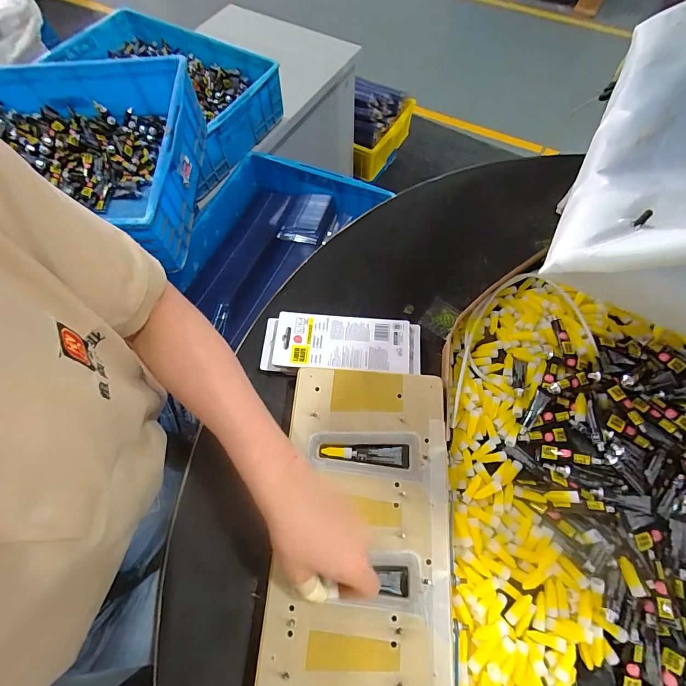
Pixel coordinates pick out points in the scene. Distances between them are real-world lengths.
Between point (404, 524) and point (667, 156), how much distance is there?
0.422 meters

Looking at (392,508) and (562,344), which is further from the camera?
(562,344)

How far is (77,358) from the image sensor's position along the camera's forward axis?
216 millimetres

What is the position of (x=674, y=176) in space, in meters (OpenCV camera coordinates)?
(0.289, -0.145, 0.314)

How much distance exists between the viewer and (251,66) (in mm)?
805

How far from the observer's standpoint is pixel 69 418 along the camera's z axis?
0.677 ft

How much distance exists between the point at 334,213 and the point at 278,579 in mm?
683

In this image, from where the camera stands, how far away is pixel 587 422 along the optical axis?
0.405 m

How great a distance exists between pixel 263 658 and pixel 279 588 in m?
0.051

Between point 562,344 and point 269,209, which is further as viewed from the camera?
point 269,209

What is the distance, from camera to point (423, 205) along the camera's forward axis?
538 millimetres

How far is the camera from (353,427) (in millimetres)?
382

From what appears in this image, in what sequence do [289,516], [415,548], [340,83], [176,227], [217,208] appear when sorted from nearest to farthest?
[289,516] < [415,548] < [176,227] < [217,208] < [340,83]

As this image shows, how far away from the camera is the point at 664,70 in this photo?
1.271 ft

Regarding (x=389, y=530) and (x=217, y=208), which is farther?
(x=217, y=208)

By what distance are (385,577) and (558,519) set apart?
19.0 centimetres

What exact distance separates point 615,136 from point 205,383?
1.503 feet

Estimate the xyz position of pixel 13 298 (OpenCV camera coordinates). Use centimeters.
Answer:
(-17.5, -2.4, 19.1)

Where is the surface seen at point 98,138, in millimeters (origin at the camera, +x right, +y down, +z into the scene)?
(-453, -379, 668)

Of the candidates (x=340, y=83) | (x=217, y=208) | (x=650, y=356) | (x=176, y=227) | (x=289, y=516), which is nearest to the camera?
(x=289, y=516)

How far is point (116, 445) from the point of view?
25.3cm

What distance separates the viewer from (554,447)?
1.320 ft

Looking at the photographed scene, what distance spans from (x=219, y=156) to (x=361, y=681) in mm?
896
